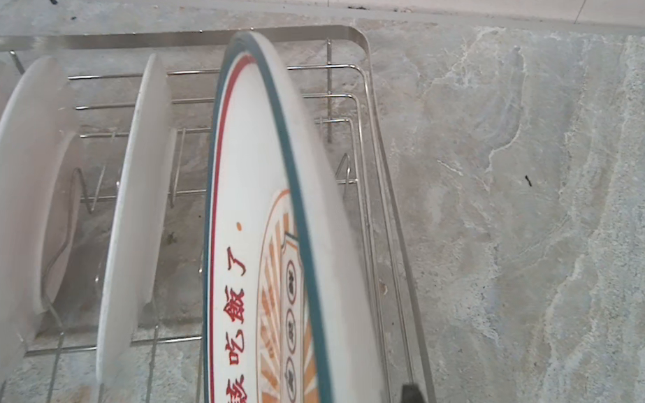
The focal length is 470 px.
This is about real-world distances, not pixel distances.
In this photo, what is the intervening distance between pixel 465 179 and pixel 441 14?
24.2cm

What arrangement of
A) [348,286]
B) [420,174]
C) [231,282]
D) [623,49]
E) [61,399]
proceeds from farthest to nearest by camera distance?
[623,49] → [420,174] → [61,399] → [231,282] → [348,286]

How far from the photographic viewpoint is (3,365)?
0.271 meters

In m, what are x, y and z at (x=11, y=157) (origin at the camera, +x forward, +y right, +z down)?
(0.233, -0.142, -0.021)

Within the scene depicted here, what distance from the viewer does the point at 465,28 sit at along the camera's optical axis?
0.514 meters

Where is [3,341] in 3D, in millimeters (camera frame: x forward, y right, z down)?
(258, -155, 62)

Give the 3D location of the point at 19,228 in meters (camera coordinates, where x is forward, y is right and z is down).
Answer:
(0.242, -0.142, 0.009)

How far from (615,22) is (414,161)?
0.348 meters

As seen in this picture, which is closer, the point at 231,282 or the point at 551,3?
the point at 231,282

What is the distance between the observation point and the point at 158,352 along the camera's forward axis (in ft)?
1.194

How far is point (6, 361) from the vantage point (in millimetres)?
270

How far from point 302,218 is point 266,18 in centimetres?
50.1

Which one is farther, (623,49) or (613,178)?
(623,49)

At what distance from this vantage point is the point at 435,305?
36.9 centimetres

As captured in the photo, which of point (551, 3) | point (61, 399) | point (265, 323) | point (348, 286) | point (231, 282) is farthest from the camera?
point (551, 3)

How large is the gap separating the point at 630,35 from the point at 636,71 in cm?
5.8

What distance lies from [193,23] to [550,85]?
39.7 cm

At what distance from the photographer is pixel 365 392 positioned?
6.8 cm

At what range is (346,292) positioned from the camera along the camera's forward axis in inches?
2.87

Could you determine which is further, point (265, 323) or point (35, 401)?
point (35, 401)

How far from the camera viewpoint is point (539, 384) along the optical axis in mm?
340

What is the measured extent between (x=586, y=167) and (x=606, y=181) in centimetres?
2.0

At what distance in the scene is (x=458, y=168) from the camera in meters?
0.426
